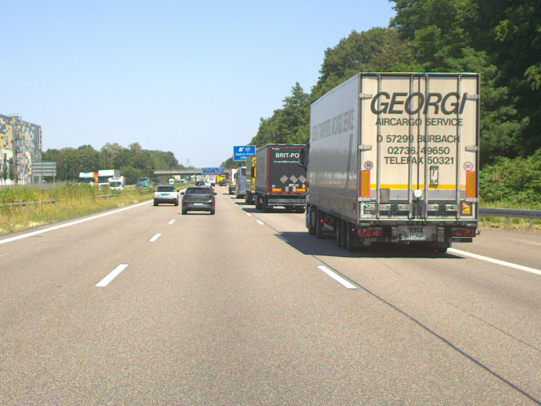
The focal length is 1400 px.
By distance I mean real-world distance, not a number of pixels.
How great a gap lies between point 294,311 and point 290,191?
6322cm

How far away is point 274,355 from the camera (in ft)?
41.1

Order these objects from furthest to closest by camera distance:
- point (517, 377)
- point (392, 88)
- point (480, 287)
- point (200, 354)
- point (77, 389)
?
point (392, 88)
point (480, 287)
point (200, 354)
point (517, 377)
point (77, 389)

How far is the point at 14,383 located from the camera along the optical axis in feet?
34.6

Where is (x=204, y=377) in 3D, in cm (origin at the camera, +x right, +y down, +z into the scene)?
(-52, 136, 1096)

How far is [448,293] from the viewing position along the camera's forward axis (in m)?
19.9

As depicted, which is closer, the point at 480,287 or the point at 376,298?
the point at 376,298

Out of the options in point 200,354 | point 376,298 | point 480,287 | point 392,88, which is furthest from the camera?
point 392,88

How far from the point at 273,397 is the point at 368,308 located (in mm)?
7423

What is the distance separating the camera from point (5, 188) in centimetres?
5425

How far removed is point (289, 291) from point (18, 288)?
12.6 ft

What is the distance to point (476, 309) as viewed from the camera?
17.4 metres

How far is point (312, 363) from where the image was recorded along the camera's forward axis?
11873 mm

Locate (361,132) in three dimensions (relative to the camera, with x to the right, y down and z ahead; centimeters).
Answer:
(208, -159, 3195)

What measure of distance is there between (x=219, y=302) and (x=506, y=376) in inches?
272

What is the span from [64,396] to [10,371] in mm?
1364

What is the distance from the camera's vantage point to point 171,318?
51.1 ft

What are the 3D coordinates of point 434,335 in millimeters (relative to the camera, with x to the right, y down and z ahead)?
(1669, 1332, 14296)

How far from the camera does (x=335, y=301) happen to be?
1815cm

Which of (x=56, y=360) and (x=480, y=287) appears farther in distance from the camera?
(x=480, y=287)

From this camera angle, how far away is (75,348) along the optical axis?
42.3 ft

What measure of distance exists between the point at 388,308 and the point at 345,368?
586cm
